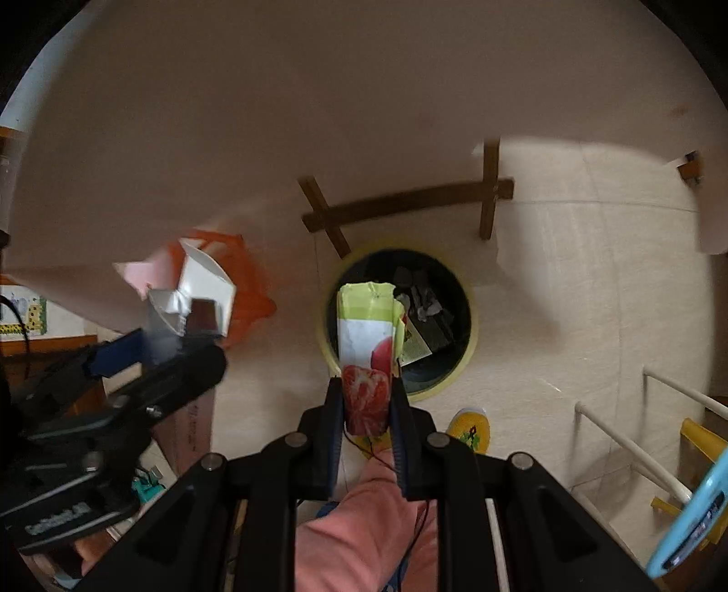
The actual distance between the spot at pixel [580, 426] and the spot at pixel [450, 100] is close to 30.9 inches.
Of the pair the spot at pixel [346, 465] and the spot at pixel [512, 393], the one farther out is the spot at pixel [346, 465].
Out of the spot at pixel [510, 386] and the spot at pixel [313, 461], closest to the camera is the spot at pixel [313, 461].
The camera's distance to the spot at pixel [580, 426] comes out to 20.4 inches.
